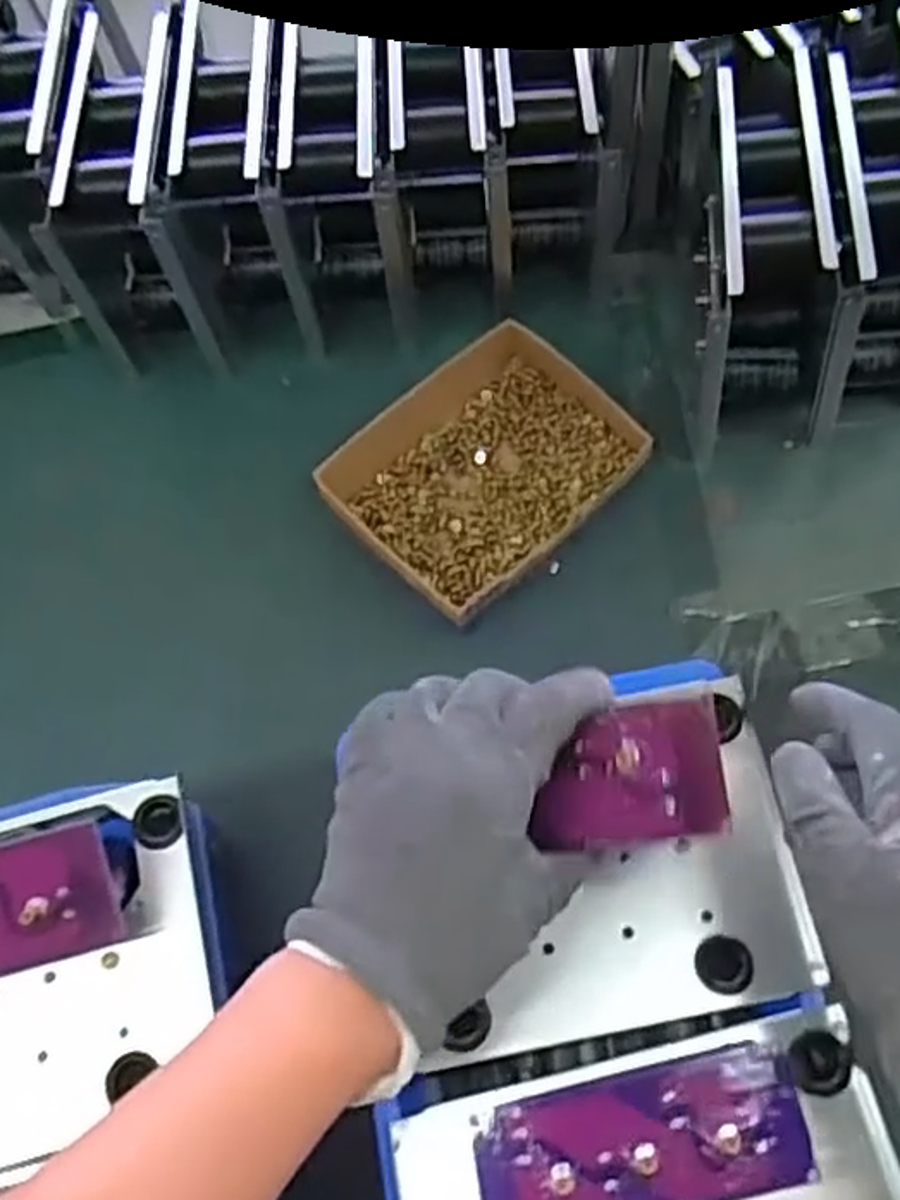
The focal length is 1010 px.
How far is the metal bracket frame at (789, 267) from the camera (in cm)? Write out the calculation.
Opposite edges: (815, 57), (804, 437)
Real span ≈ 23.7 cm
Apparent span = √((815 − 804)² + (437 − 57)²) = 380 px
Distance from the camera = focal length × real span ÷ apparent span = 1010 × 23.7 ÷ 380 = 63.0 cm
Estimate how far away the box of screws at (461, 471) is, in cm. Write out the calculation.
Opposite edges: (384, 561), (589, 376)
Real span ≈ 17.7 cm
Apparent span = √((589 − 384)² + (561 − 376)²) = 276 px
Distance from the camera = focal length × real span ÷ apparent span = 1010 × 17.7 ÷ 276 = 64.8 cm
